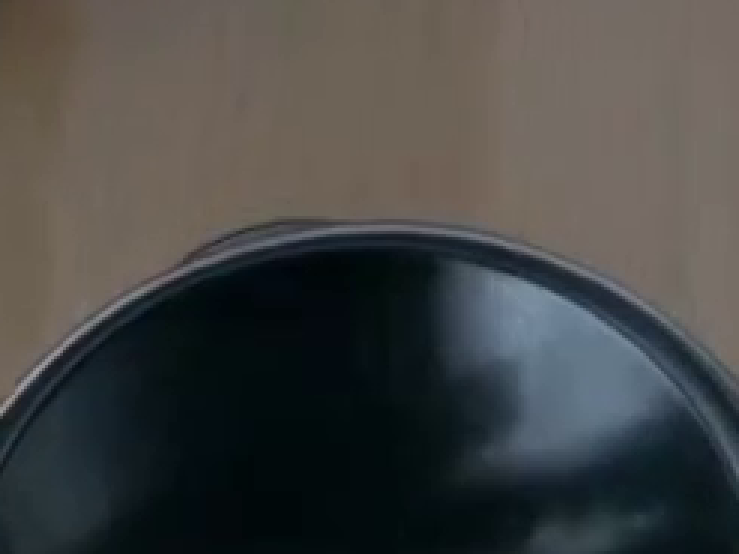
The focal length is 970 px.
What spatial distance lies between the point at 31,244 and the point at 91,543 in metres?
0.116

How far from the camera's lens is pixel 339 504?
8.1 cm

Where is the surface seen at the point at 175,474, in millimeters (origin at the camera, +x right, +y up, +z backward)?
(-16, -16, -78)

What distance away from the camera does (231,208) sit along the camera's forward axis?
0.180 m

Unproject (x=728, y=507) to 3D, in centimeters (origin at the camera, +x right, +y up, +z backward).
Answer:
(2.8, -1.8, -7.7)

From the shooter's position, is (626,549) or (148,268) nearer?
(626,549)

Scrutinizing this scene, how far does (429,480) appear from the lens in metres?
0.082

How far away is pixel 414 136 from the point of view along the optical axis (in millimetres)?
182

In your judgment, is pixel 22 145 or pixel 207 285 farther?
pixel 22 145

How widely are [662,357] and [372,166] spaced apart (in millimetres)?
109

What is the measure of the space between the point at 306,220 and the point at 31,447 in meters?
0.107

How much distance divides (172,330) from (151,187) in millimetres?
108

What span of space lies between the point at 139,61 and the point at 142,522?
0.129 metres

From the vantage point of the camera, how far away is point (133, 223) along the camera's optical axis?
180 millimetres

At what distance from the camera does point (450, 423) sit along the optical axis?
0.082 metres

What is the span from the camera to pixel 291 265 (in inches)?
3.21

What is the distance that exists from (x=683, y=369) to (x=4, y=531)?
0.180 ft

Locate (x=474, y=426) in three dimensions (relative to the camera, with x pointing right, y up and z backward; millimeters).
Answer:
(9, -13, -82)

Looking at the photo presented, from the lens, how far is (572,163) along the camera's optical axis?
1.096 ft

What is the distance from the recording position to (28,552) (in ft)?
0.239

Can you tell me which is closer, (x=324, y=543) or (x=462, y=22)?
(x=324, y=543)
